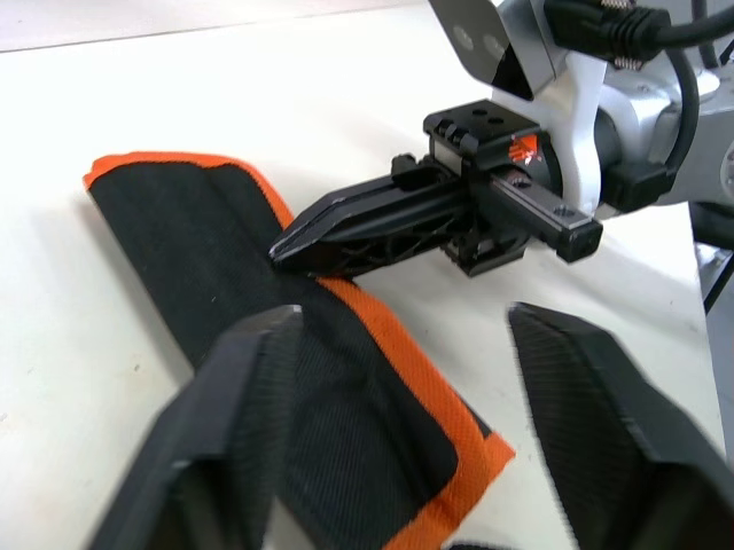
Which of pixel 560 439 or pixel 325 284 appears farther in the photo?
pixel 325 284

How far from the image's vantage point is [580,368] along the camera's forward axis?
2.69 inches

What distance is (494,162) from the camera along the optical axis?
0.508ft

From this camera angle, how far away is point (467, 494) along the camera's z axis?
12.7 cm

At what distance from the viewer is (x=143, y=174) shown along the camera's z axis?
0.17 metres

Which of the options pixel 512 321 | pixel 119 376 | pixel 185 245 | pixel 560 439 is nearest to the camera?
pixel 560 439

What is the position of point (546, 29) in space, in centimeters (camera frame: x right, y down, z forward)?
(5.1, -7.0, 12.7)

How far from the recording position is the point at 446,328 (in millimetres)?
183

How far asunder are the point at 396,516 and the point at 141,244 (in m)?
0.12

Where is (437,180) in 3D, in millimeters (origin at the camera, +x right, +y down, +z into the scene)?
(27, -35, 170)

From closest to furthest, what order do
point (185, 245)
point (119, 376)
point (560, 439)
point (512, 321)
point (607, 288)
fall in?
point (560, 439)
point (512, 321)
point (119, 376)
point (185, 245)
point (607, 288)

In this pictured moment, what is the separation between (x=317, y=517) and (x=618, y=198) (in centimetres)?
15.2

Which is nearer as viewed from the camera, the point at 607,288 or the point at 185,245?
the point at 185,245

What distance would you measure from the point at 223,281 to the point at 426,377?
0.245 ft

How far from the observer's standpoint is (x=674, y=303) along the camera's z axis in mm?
262

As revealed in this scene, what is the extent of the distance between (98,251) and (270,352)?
0.11 m

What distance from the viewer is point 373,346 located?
0.15m

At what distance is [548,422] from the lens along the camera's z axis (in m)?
0.08

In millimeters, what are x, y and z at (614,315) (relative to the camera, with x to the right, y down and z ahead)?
(129, 22, 233)

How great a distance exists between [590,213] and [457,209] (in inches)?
2.03

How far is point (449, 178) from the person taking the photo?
16.6cm

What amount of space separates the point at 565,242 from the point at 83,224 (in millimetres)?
161
